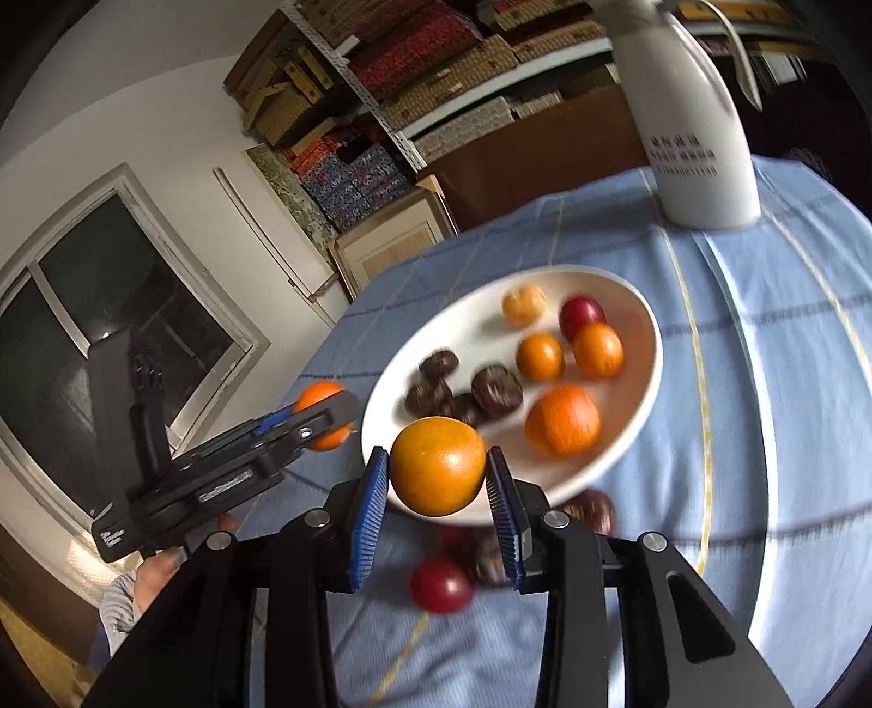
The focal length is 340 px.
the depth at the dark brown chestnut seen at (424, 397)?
28.7 cm
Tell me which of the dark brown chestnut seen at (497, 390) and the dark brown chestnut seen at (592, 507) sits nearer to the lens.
the dark brown chestnut seen at (592, 507)
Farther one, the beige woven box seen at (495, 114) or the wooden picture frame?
the wooden picture frame
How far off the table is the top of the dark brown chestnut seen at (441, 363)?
3.3 cm
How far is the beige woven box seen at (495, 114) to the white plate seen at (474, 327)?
102.3 cm
